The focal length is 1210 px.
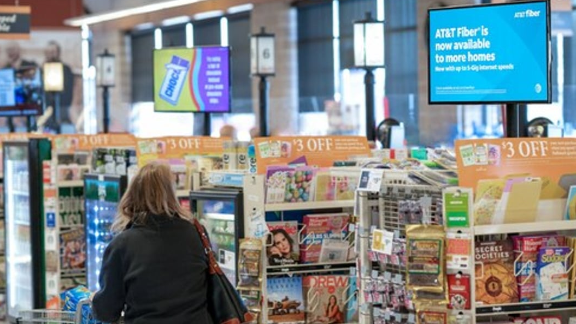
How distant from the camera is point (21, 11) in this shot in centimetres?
1887

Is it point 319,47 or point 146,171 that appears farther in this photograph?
point 319,47

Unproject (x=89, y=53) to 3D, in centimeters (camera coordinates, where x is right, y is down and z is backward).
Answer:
(-443, -243, -2696)

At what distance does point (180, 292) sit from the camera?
16.7 ft

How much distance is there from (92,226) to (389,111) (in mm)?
7495

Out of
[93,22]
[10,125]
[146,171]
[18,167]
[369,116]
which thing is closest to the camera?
[146,171]

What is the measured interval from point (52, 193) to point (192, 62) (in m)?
2.60

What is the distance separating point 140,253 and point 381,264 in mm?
1371

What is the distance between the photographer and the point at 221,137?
10246 millimetres

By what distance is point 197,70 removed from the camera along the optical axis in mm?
11958

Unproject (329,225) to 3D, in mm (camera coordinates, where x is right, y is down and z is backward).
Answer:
(244, 369, -7090)

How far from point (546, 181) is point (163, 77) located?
22.1ft

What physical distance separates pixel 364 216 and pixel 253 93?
14.9 m

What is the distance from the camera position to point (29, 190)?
10.00m

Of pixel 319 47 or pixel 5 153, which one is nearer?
pixel 5 153

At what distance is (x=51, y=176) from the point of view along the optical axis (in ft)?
32.6

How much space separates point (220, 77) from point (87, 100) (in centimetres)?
1542

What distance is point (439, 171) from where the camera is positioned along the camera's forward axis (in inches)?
228

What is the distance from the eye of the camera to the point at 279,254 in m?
6.92

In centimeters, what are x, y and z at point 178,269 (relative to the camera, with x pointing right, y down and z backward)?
(-46, 45, -510)

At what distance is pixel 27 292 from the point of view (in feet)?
34.1

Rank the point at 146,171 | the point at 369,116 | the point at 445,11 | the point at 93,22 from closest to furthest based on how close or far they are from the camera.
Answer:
the point at 146,171
the point at 445,11
the point at 369,116
the point at 93,22
